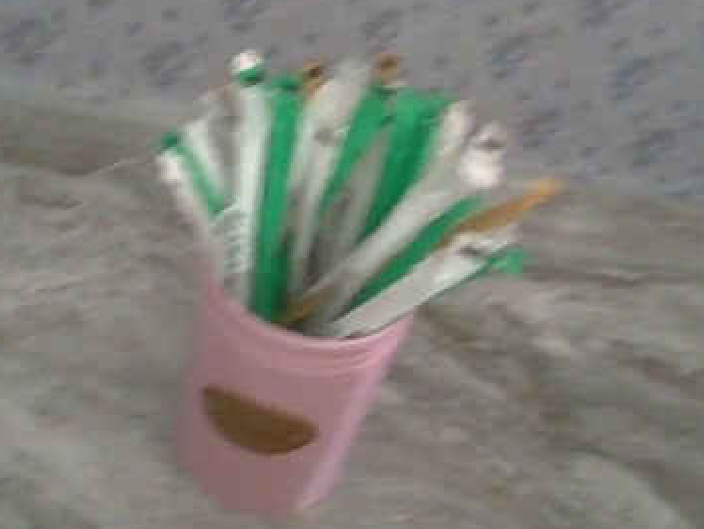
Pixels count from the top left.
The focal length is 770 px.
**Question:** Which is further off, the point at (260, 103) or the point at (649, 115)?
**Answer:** the point at (649, 115)

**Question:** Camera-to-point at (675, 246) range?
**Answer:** approximately 70.8 centimetres

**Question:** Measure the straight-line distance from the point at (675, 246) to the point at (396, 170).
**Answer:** approximately 45.0 centimetres

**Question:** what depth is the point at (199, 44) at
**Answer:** approximately 64.3 centimetres

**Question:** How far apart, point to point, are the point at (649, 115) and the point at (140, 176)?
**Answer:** approximately 46.8 centimetres

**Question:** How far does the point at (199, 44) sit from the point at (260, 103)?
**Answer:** approximately 36.4 centimetres

